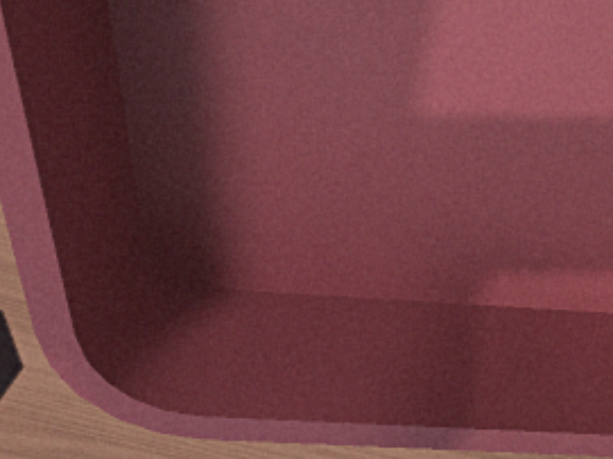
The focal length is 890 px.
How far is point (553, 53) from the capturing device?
190mm

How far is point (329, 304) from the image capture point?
0.796ft

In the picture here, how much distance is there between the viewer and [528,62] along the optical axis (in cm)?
19.3

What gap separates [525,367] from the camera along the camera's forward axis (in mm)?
221
